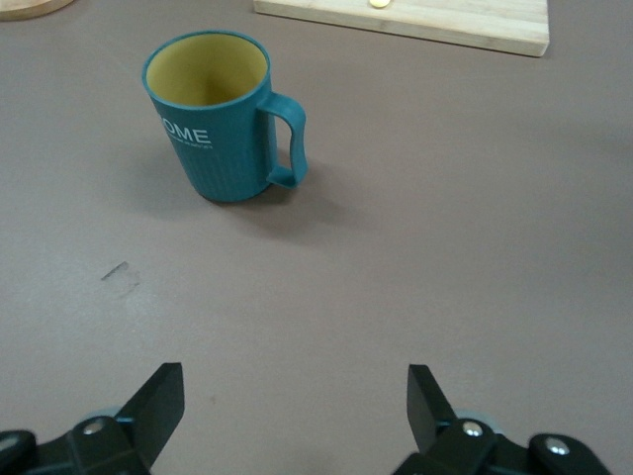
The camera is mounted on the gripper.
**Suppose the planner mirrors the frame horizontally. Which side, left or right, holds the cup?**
right

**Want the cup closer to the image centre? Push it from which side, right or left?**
left

